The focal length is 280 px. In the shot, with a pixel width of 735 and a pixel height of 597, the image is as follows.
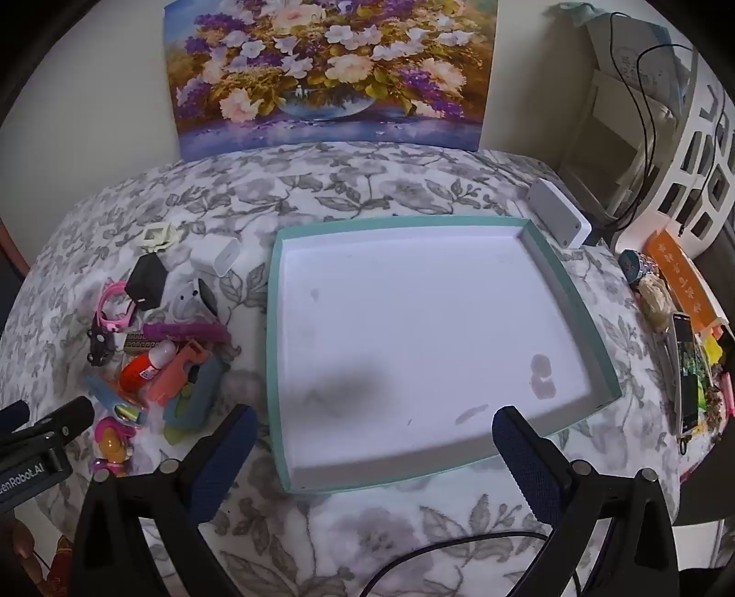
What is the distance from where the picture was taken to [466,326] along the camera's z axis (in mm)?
238

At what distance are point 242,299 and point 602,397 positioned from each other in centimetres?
36.1

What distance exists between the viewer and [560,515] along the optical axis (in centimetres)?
4.8

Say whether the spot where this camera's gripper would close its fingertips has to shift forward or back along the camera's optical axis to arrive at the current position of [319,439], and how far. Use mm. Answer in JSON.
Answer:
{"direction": "forward", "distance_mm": 58}

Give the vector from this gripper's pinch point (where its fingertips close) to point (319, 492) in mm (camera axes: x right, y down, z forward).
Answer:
(-32, 63, 13)

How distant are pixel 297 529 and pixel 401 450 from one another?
9.5 centimetres

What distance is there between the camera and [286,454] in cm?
17.9

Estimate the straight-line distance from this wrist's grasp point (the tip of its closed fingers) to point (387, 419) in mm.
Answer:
75

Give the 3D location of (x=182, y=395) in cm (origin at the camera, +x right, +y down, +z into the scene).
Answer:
(-14.9, 5.7, 18.0)

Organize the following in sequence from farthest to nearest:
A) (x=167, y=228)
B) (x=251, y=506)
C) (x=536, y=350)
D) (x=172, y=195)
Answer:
1. (x=172, y=195)
2. (x=167, y=228)
3. (x=536, y=350)
4. (x=251, y=506)

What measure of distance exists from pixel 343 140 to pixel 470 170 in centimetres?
22.6

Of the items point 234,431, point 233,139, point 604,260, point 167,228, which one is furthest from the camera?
point 233,139

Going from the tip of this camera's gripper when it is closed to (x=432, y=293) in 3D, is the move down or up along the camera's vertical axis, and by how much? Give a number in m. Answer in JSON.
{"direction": "up", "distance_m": 0.064}

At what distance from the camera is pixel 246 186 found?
1.103 ft

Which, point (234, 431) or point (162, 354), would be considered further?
point (162, 354)

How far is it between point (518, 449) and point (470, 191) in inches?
14.47

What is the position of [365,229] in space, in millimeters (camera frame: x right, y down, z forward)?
(-7, -94, 272)

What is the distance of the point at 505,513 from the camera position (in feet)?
0.521

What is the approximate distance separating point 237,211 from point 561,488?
0.392 metres

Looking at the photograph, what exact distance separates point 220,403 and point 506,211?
0.402 meters

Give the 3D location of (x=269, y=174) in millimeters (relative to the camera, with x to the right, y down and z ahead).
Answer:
(-155, -223, 362)

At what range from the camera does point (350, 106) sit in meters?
0.373

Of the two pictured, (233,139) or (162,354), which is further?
(233,139)

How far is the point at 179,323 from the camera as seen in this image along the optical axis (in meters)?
0.199

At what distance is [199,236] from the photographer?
294mm

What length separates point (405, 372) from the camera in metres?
0.215
